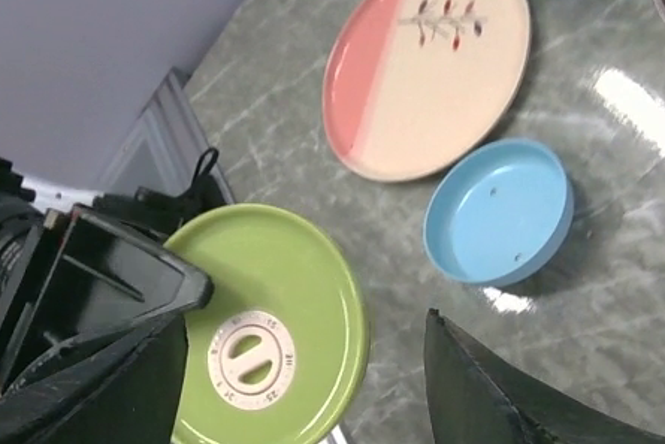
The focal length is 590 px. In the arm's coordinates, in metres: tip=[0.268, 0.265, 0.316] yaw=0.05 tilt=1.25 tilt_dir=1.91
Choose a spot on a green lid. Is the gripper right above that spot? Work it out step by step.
Green lid: at (277, 359)
Where the gripper would land: (638, 376)
Offset right in the picture ≈ -0.081 m
Offset up in the picture ≈ 0.000 m
Picture right, in the arm's axes = (cos(yaw), sin(yaw)) = (cos(0.05), sin(0.05)) = (0.999, 0.050)
Picture up, in the arm's axes = (-sin(yaw), cos(yaw)) = (-0.050, 0.999)
Move = offset right * picture right + offset up * picture up = -0.081 * (0.999, 0.050) + 0.000 * (-0.050, 0.999) = (-0.081, -0.004) m
Goal = tip + move = (0.268, 0.265) + (-0.081, -0.004) = (0.187, 0.261) m
Length of the move = sqrt((-0.081)^2 + (-0.004)^2) = 0.081 m
Lined up (within 0.02 m)? 0.081 >= 0.02, so no
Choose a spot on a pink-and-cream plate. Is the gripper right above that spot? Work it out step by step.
Pink-and-cream plate: at (429, 54)
Where the gripper would land: (638, 376)
Offset right in the picture ≈ -0.126 m
Offset up in the picture ≈ 0.278 m
Picture right, in the arm's axes = (cos(yaw), sin(yaw)) = (cos(0.05), sin(0.05)) = (0.999, 0.050)
Picture up, in the arm's axes = (-sin(yaw), cos(yaw)) = (-0.050, 0.999)
Move = offset right * picture right + offset up * picture up = -0.126 * (0.999, 0.050) + 0.278 * (-0.050, 0.999) = (-0.140, 0.271) m
Goal = tip + move = (0.268, 0.265) + (-0.140, 0.271) = (0.128, 0.536) m
Length of the move = sqrt((-0.140)^2 + 0.271^2) = 0.305 m
Lined up (within 0.02 m)? 0.305 >= 0.02, so no
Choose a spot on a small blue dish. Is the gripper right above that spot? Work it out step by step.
Small blue dish: at (499, 211)
Where the gripper would land: (638, 376)
Offset right in the picture ≈ -0.077 m
Offset up in the picture ≈ 0.123 m
Picture right, in the arm's axes = (cos(yaw), sin(yaw)) = (cos(0.05), sin(0.05)) = (0.999, 0.050)
Picture up, in the arm's axes = (-sin(yaw), cos(yaw)) = (-0.050, 0.999)
Move = offset right * picture right + offset up * picture up = -0.077 * (0.999, 0.050) + 0.123 * (-0.050, 0.999) = (-0.083, 0.119) m
Goal = tip + move = (0.268, 0.265) + (-0.083, 0.119) = (0.185, 0.384) m
Length of the move = sqrt((-0.083)^2 + 0.119^2) = 0.145 m
Lined up (within 0.02 m)? 0.145 >= 0.02, so no
